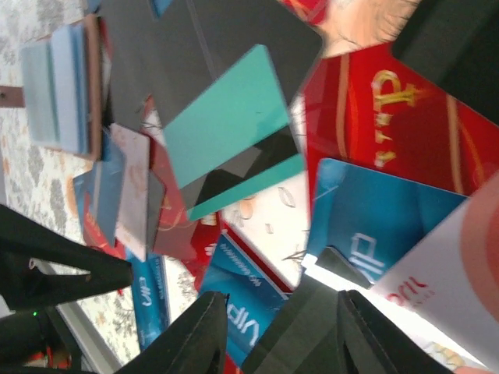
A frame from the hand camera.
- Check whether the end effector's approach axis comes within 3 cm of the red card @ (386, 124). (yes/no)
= No.
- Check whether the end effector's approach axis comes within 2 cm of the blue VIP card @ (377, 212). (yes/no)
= No.
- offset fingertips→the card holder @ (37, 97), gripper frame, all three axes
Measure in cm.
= left: 23.3, up: 1.8 and forward: 23.7
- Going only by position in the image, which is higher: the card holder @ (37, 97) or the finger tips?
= The card holder @ (37, 97).
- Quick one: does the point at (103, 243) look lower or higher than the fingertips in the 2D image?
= Higher.
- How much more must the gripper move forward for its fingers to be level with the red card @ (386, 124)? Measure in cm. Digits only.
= 3.1
